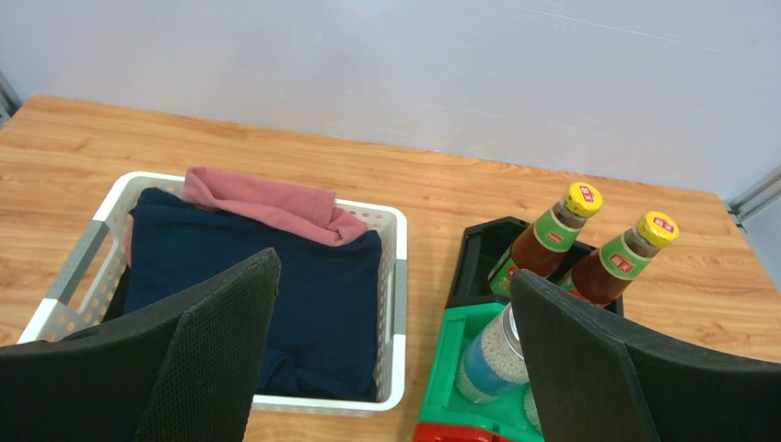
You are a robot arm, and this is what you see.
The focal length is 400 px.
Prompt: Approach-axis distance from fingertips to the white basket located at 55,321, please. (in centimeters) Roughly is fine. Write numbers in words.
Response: six centimetres

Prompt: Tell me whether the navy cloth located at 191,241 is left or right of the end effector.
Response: left

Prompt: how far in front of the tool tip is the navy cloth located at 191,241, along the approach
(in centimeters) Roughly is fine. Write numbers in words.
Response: fifteen centimetres

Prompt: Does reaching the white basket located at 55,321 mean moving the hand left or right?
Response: left

